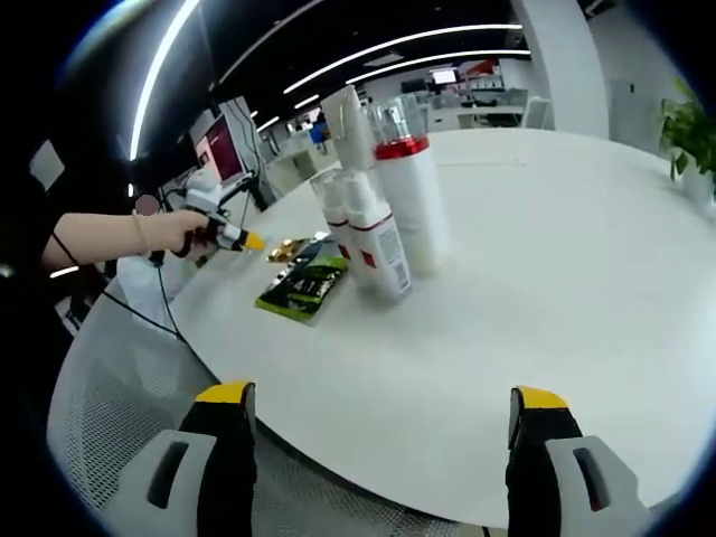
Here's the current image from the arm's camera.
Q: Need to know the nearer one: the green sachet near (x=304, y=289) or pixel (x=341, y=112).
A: Pixel (x=341, y=112).
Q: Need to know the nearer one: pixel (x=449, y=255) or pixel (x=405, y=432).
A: Pixel (x=405, y=432).
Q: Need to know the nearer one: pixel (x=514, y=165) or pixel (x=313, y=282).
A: Pixel (x=313, y=282).
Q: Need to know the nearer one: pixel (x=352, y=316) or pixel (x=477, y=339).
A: Pixel (x=477, y=339).
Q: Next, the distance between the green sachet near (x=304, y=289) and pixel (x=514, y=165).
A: Approx. 19.1 inches.
